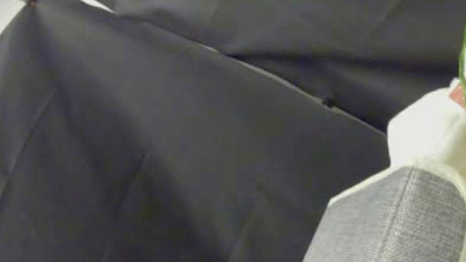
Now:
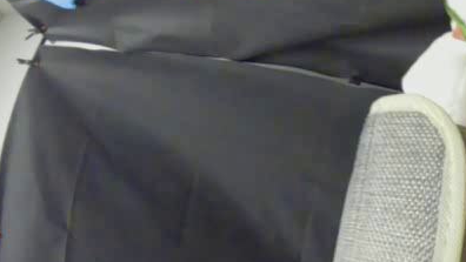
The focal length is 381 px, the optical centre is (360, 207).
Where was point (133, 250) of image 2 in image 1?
[68, 216]
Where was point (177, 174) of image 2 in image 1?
[131, 150]
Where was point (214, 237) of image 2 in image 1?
[150, 221]
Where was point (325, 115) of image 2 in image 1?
[291, 129]
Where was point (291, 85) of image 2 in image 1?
[267, 90]
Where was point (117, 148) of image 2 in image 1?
[81, 110]
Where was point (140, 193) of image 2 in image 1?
[90, 160]
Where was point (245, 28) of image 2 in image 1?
[245, 26]
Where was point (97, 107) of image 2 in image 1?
[75, 63]
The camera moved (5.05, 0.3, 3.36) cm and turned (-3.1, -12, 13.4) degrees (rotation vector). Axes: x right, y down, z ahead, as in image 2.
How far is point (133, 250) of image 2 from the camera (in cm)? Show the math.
In image 1: (68, 216)
Lens distortion: too large to triangulate
Depth by eye ≈ 100.2 cm
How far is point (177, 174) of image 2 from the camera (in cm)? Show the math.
In image 1: (131, 150)
Lens distortion: too large to triangulate
Depth by eye ≈ 101.3 cm
